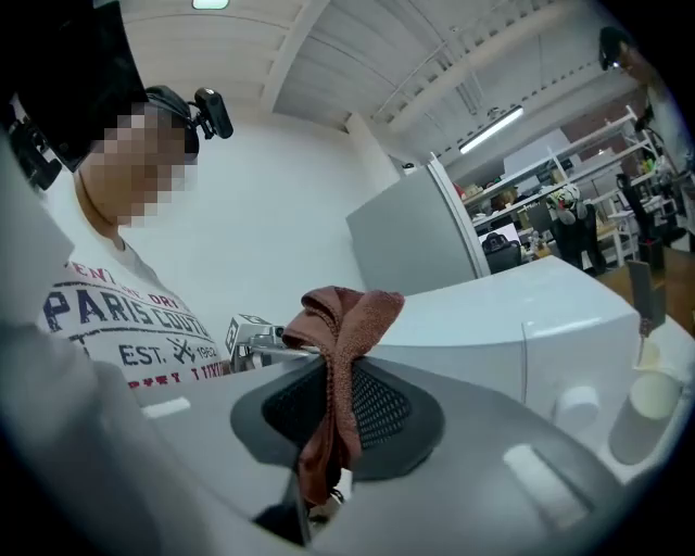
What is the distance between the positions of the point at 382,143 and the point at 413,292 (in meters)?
1.561

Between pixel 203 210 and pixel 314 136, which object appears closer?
pixel 203 210

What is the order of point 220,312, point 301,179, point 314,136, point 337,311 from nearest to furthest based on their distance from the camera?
point 337,311, point 220,312, point 301,179, point 314,136

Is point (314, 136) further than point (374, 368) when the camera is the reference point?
Yes

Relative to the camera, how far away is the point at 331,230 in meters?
1.004

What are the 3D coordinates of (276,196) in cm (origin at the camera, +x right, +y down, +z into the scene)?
(-40.1, -45.5, 86.0)

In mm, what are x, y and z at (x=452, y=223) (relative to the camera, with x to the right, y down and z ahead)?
(427, -205, 574)

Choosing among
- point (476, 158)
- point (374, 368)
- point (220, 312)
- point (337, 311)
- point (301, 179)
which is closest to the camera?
point (374, 368)

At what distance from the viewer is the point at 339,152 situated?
133.0 centimetres

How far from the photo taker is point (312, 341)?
0.098m

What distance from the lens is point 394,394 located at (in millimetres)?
61

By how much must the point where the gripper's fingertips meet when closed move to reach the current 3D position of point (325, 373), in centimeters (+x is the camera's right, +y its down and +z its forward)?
(-0.5, 0.8, -1.5)

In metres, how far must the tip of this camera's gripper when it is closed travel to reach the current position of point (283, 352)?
0.116

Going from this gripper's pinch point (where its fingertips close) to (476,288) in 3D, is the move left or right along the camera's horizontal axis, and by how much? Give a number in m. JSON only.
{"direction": "right", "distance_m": 0.276}

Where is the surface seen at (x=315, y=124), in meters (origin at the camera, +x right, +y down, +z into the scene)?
(-0.302, -1.515, 1.300)

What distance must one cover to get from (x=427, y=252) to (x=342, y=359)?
68.9cm

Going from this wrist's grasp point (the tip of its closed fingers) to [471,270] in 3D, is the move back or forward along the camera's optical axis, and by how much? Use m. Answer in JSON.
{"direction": "forward", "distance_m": 0.443}

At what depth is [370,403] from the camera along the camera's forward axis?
7.5 centimetres

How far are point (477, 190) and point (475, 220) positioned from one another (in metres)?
0.539

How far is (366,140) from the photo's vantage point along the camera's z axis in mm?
1400

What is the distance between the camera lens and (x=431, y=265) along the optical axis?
2.161ft

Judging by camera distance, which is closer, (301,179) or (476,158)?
(301,179)

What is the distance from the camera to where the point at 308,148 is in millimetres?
1134

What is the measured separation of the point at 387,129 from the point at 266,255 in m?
2.236

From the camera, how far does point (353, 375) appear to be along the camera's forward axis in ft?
0.304

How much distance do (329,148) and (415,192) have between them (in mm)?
1103

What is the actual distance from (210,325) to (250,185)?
0.753 metres
